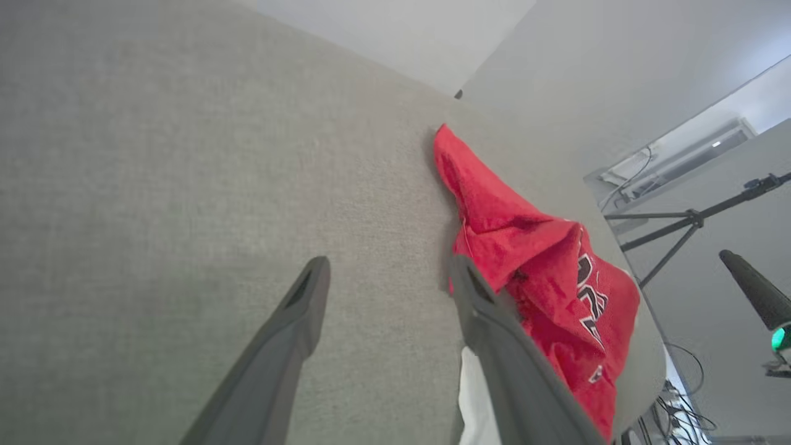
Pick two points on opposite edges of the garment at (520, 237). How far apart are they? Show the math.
Physical span ~ 31.8 cm
Edge pixels: (436, 133), (624, 365)
Span in pixels = sqrt((624 - 436)**2 + (365 - 133)**2) = 299 px
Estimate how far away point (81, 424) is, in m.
0.119
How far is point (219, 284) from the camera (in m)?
0.168
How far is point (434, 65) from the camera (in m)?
0.636
